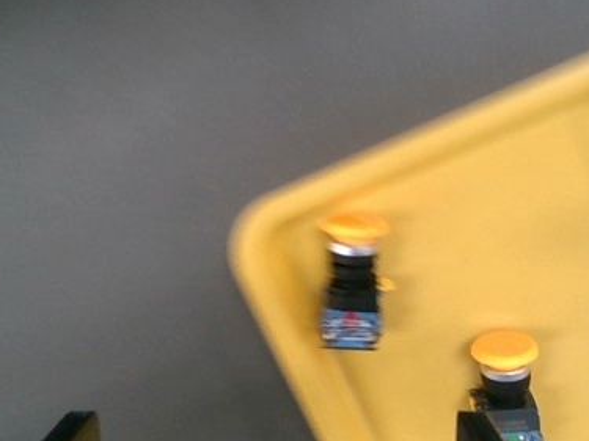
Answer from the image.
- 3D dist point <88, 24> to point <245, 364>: 23.6 cm.
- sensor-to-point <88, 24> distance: 36.6 cm.
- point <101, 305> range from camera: 40.4 cm.
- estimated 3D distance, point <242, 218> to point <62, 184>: 11.8 cm.
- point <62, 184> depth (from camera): 38.9 cm.
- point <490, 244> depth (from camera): 36.9 cm.
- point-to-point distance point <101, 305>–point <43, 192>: 8.2 cm.
